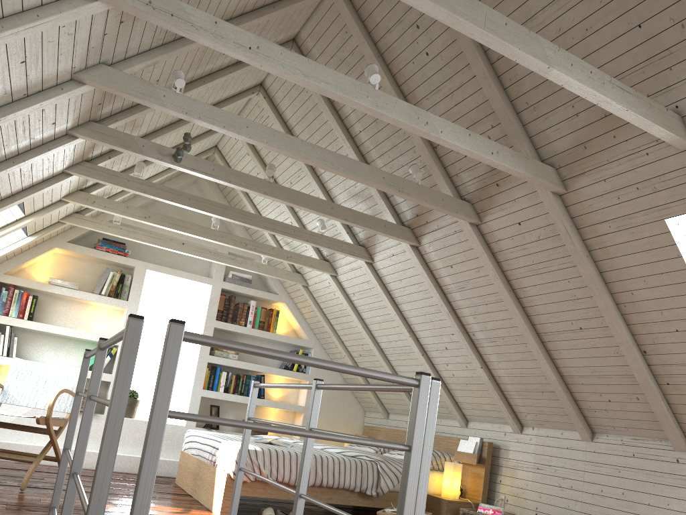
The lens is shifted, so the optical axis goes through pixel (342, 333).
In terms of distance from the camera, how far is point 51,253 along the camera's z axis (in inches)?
200

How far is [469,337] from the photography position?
400 centimetres

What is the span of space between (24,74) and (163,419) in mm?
1662

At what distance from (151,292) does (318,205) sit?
107 inches

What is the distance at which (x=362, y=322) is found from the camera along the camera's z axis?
16.4ft

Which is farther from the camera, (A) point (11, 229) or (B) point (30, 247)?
(B) point (30, 247)

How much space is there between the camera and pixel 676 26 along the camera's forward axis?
2021 mm

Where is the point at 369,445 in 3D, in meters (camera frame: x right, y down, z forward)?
(0.07, 0.28, 1.46)

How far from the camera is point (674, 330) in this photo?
2.74 m

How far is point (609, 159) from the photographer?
249 cm

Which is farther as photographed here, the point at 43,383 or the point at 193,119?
the point at 43,383

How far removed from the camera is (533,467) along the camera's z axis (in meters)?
3.98

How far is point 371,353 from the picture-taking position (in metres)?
5.27

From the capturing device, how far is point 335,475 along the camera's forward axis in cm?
392

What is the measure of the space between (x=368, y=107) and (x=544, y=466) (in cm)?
269

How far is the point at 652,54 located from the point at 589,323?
138 centimetres

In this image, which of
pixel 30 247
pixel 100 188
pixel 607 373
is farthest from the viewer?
pixel 30 247

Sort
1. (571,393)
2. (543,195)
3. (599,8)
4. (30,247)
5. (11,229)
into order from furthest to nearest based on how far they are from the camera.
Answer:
(30,247) > (11,229) > (571,393) > (543,195) > (599,8)

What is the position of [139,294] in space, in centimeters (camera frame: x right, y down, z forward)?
(-181, -36, 524)

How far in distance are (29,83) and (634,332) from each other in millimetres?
2884

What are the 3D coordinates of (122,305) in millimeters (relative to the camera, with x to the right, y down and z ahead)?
(-1932, -252, 5172)

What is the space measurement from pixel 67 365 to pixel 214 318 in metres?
1.32
